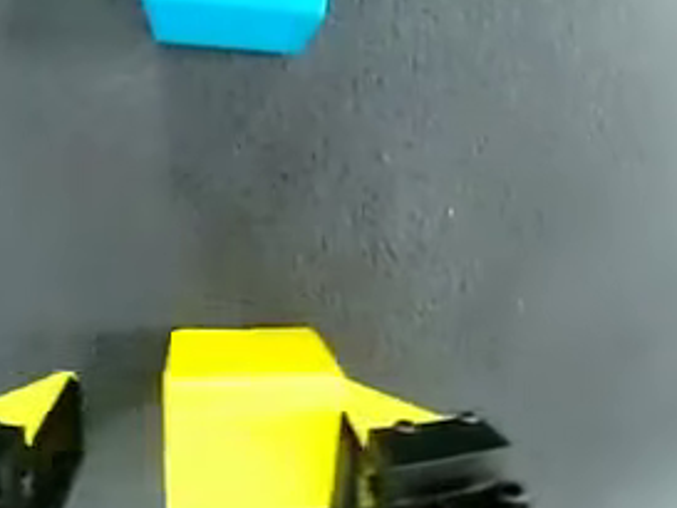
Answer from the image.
How far is it from the point at (340, 343) over to the yellow cube at pixel (246, 422)? Use a full sentence.

The yellow cube at pixel (246, 422) lies at a distance from the point at (340, 343) of about 1.5 inches.

Looking at this photo, what's the depth of the yellow cube at pixel (246, 422)? Use a full sentence.

The yellow cube at pixel (246, 422) appears at a camera distance of 3.4 inches.

Not the pixel distance, the real one: how far is the point at (226, 192) from the point at (569, 392)? Use a full sentence.

A straight line from the point at (226, 192) to the point at (569, 392) would be 4.5 inches long.

Which object, the point at (494, 474) or the point at (340, 343), has more distance to the camera? Use a full sentence.

As for the point at (494, 474) and the point at (340, 343), the farther away is the point at (340, 343).

camera to the point at (43, 63) distance pls
Use a full sentence.

Relative to the camera, the point at (43, 63) sits at a depth of 3.7 inches.

From this vantage point, how far off is the point at (569, 392)? Tell me briefly.

The depth of the point at (569, 392) is 5.6 inches.

